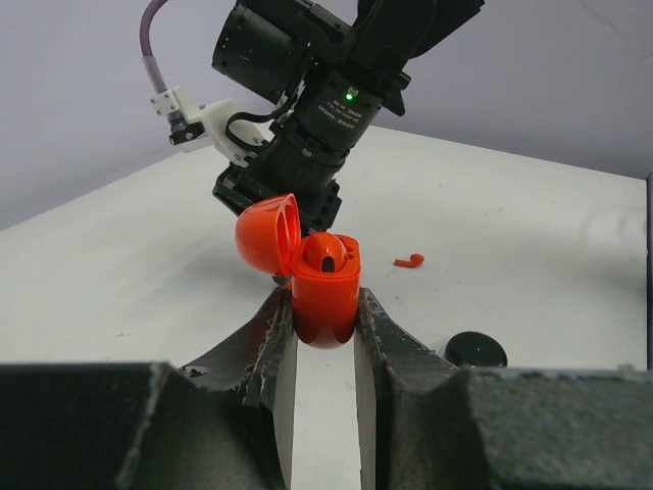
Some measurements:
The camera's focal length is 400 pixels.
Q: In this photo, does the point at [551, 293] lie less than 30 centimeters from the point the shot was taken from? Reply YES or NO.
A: NO
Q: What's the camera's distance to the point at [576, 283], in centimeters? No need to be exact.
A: Depth: 42 centimeters.
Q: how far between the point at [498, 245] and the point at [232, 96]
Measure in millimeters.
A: About 599 millimeters, straight-line.
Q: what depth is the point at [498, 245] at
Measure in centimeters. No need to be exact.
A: Depth: 47 centimeters.
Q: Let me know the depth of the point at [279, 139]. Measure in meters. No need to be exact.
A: Somewhere near 0.31 meters.
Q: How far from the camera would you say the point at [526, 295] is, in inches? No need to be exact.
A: 16 inches or so.
